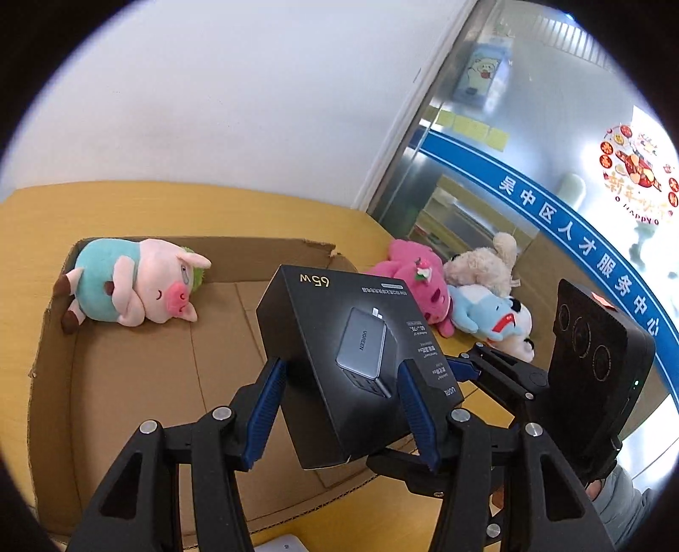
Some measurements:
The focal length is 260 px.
the open cardboard tray at [140, 382]/pixel [465, 181] farther from lens = Pixel [465, 181].
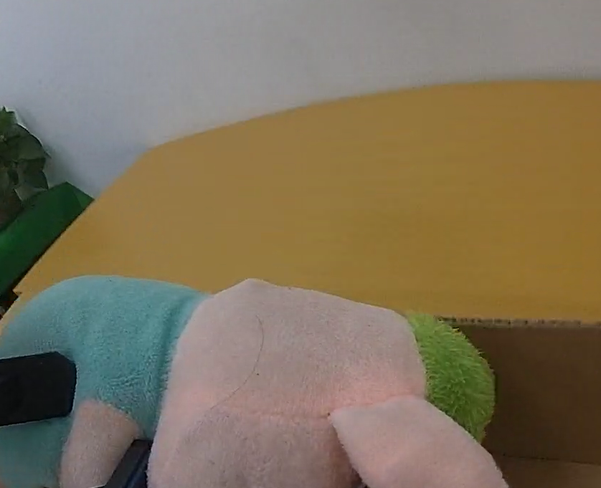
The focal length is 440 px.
pixel [361, 401]/pixel [341, 86] farther from lens = Pixel [341, 86].
